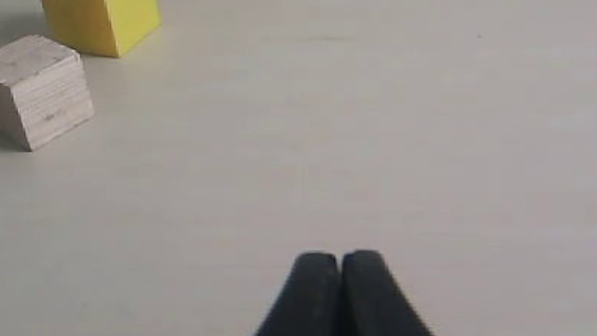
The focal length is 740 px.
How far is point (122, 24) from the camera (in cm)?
56.5
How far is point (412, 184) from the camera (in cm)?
42.3
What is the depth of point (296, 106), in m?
0.499
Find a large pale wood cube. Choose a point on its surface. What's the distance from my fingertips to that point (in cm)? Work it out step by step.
Where the fingertips would meet: pixel (339, 308), depth: about 12.0 cm
Large pale wood cube: pixel (29, 85), depth: about 45.6 cm
Ahead = object depth - fingertip depth = 45.6 - 12.0 = 33.6 cm
Right of the fingertips: about -18.5 cm
Down from the fingertips: about -4.3 cm
Straight-line distance = sqrt(ahead^2 + right^2 + down^2) = sqrt(33.6^2 + (-18.5)^2 + (-4.3)^2) = 38.6 cm
